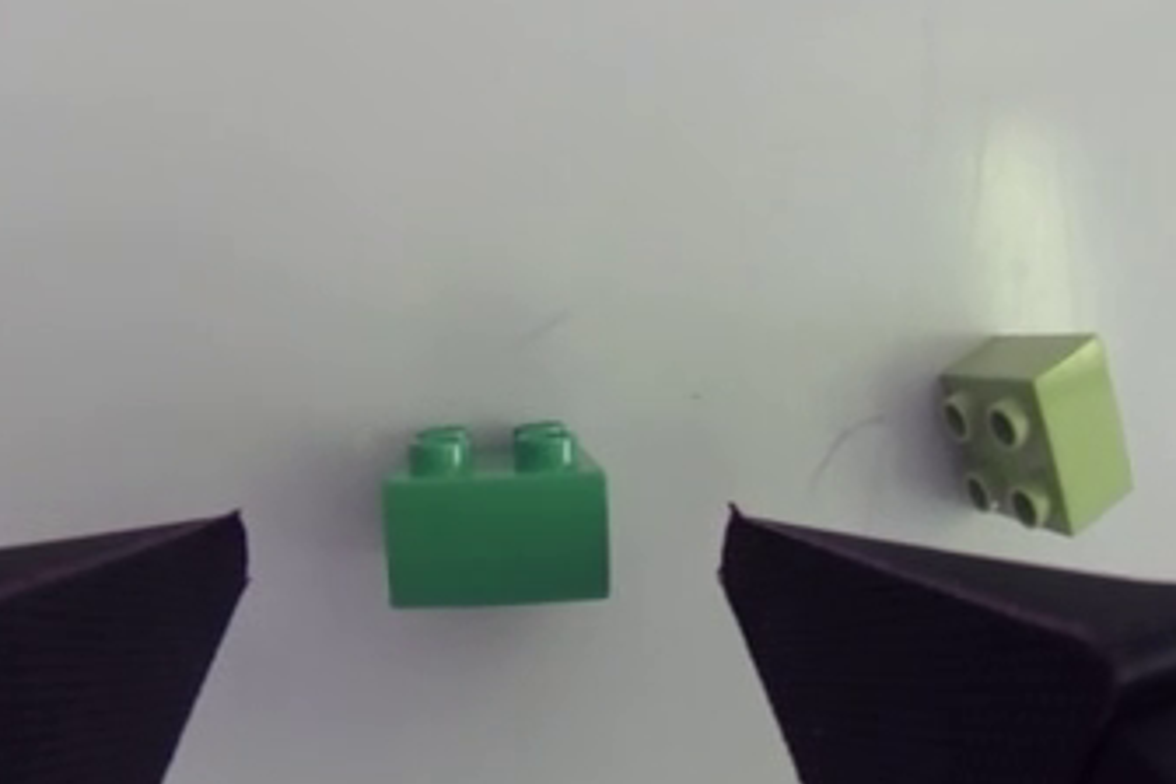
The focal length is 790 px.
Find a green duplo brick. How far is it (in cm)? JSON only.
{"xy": [495, 519], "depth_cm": 10.8}
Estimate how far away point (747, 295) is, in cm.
14.0
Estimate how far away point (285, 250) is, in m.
0.140
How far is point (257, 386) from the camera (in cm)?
14.0
